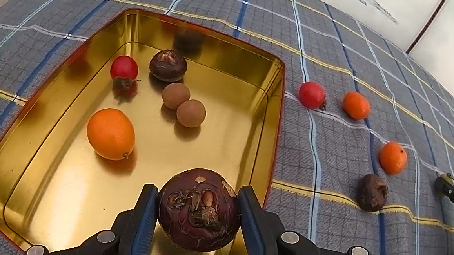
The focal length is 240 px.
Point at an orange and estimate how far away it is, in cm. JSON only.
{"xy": [109, 127], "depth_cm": 16.4}
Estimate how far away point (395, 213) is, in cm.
18.7
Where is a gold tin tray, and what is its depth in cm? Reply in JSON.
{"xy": [44, 187], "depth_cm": 16.1}
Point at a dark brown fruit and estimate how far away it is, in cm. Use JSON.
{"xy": [371, 187], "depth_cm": 19.0}
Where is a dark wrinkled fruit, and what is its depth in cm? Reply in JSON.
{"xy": [197, 203], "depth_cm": 10.0}
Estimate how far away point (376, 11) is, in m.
0.549
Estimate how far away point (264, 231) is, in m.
0.078
